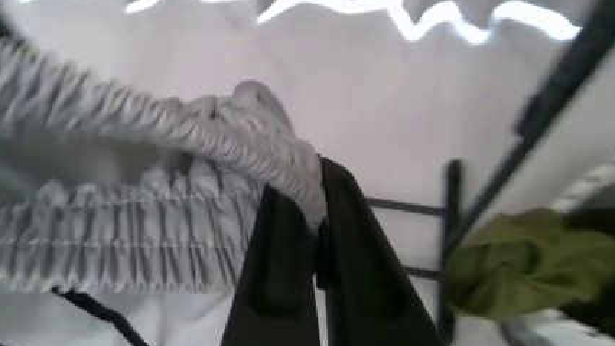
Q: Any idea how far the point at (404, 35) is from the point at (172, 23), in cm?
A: 64.7 cm
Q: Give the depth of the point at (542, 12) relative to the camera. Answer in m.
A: 1.213 m
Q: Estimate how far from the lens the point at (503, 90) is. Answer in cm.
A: 116.0 cm
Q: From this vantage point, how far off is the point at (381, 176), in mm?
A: 1082 mm
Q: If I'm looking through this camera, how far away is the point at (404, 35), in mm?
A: 1241 mm
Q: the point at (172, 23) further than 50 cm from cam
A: Yes
